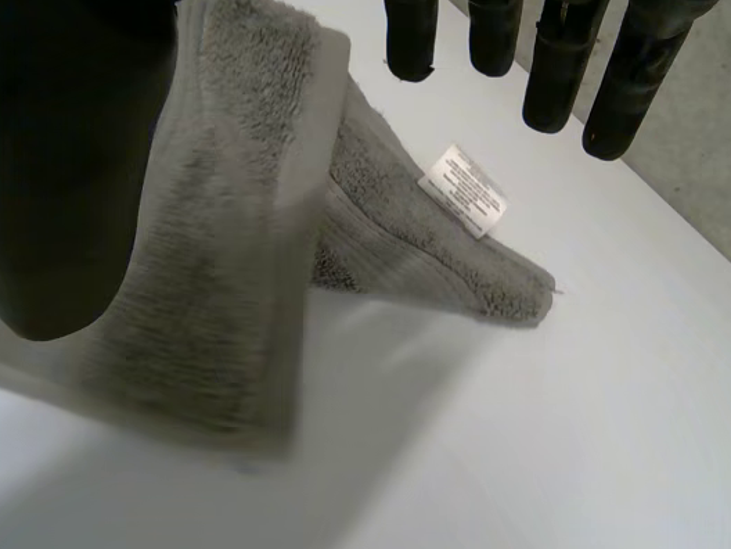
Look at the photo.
### What's the depth to the point at (688,429)? Roughly is fine. Don't use digits.
Thirty-one centimetres

### From where this photo was taken, how far away is the point at (566,397)? Roughly is fine. Don't use digits.
Twenty-six centimetres

### How much distance lies between the point at (566,397) and the point at (447,192), point to point? Roughly is fine. Don't use digits.
Twelve centimetres

